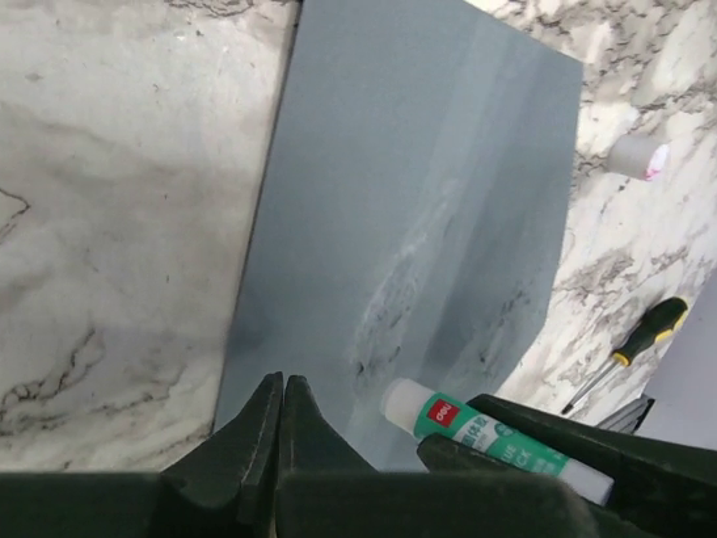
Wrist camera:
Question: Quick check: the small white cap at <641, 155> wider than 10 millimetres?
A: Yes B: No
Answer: A

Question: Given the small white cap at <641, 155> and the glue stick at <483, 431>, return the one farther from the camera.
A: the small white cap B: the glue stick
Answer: A

